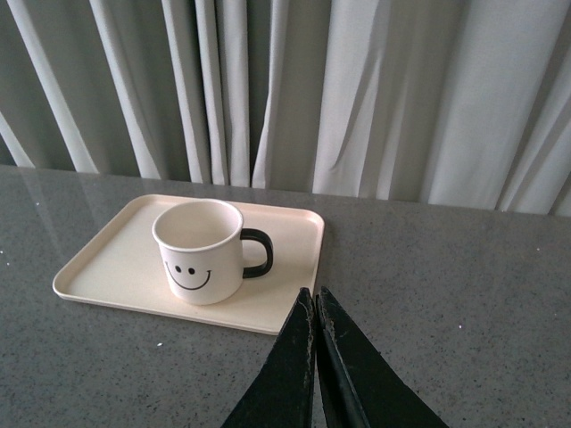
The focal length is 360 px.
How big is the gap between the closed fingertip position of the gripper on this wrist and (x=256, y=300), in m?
0.310

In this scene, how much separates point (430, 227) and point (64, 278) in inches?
19.22

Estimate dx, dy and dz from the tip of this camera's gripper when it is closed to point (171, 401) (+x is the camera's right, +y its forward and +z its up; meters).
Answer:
(-0.107, 0.206, -0.137)

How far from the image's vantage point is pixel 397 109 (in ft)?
1.620

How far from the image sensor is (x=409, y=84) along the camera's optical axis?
47.4 cm

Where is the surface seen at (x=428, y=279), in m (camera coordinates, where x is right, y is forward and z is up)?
(0.173, 0.430, -0.075)

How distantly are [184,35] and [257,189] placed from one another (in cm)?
25.3

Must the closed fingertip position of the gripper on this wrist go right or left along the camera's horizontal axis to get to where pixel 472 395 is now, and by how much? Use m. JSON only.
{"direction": "right", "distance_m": 0.157}

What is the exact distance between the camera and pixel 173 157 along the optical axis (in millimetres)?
633

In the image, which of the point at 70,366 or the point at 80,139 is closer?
the point at 70,366

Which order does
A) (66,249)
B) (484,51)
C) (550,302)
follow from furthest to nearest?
(66,249) → (484,51) → (550,302)

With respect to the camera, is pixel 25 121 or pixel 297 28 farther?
pixel 25 121

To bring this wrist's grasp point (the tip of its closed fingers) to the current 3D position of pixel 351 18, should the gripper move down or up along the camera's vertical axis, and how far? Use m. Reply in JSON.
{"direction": "up", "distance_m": 0.261}

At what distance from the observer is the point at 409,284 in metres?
0.423

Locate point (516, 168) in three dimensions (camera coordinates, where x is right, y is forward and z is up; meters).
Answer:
(0.330, 0.505, 0.071)

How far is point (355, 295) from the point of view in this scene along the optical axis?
0.408 m

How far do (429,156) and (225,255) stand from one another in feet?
1.207

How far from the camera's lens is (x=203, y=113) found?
0.556 meters

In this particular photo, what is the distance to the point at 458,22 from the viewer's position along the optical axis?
435 millimetres

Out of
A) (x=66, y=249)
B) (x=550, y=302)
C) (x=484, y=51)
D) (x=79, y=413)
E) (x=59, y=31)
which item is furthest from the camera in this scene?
(x=59, y=31)

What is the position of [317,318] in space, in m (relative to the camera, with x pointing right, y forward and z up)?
(0.007, 0.085, -0.024)

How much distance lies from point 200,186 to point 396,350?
413 mm

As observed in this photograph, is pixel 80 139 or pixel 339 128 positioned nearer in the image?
pixel 339 128

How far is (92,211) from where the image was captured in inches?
21.63

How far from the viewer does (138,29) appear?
0.509 m

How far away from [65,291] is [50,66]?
354 mm

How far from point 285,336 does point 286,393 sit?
16 millimetres
